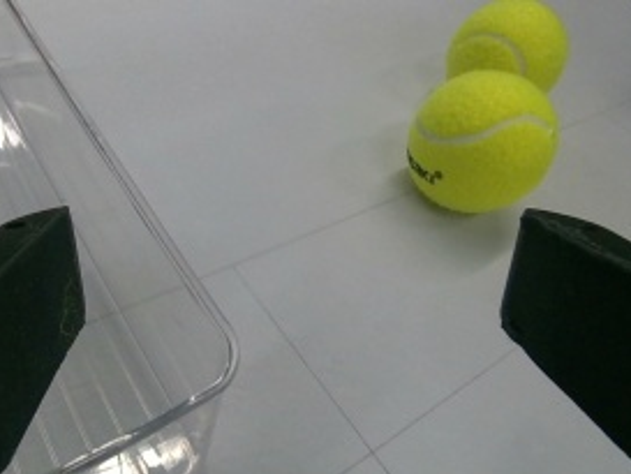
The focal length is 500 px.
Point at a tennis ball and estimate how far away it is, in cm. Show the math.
Pixel: (484, 135)
Opposite edges: (483, 70), (483, 211)
Apparent span = 211 − 70 = 141 px
True span ≈ 6.2 cm
Distance from the camera = focal length × true span ÷ apparent span = 500 × 6.2 ÷ 141 = 22.0 cm
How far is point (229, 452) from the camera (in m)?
0.162
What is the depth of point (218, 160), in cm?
25.0
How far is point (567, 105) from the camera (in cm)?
34.6
